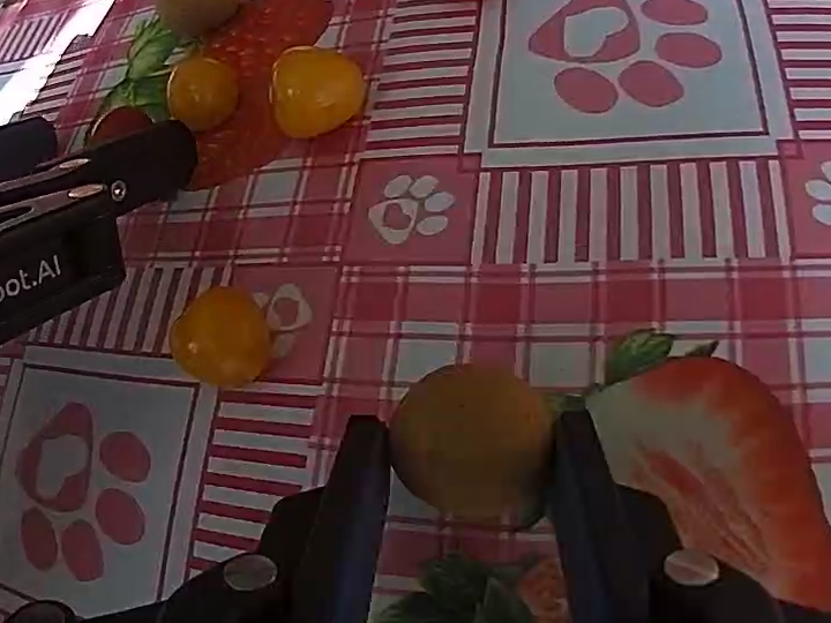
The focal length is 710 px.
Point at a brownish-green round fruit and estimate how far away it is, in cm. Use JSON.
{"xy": [472, 437], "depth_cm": 10.8}
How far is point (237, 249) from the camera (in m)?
0.169
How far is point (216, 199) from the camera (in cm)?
17.8
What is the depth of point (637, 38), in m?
0.169
